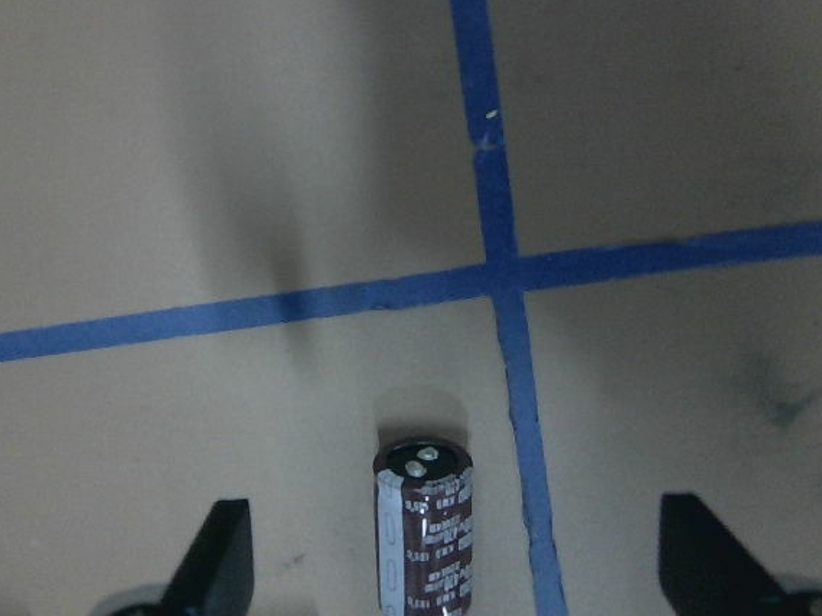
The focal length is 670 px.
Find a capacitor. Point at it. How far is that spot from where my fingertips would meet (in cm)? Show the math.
Where the fingertips would meet: at (449, 511), depth ≈ 16.0 cm
Capacitor: at (424, 522), depth ≈ 20.1 cm
Ahead = object depth - fingertip depth = 20.1 - 16.0 = 4.1 cm
Right of the fingertips ≈ -0.4 cm
Down from the fingertips ≈ 1.8 cm
Straight-line distance = √(ahead² + right² + down²) = √(4.1² + (-0.4)² + 1.8²) = 4.5 cm
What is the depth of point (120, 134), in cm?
20.4
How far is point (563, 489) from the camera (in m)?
0.223
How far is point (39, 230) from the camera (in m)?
0.213
